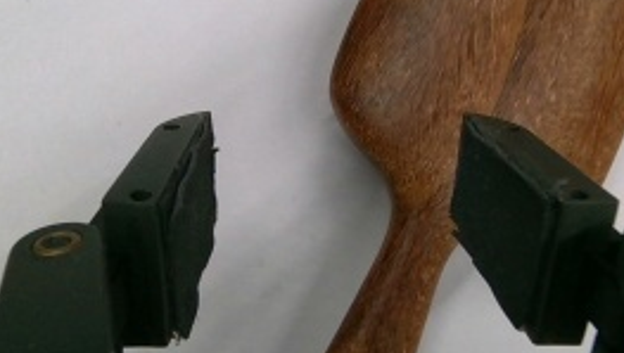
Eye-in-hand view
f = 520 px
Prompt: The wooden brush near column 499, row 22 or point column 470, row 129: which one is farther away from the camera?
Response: the wooden brush near column 499, row 22

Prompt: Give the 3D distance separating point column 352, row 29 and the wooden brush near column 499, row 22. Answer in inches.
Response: approximately 1.6 in

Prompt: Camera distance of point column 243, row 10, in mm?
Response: approximately 181 mm

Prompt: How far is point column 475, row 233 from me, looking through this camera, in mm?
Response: approximately 99 mm

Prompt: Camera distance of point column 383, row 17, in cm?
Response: approximately 14.4 cm

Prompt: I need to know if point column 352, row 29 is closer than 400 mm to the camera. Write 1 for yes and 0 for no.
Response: 1

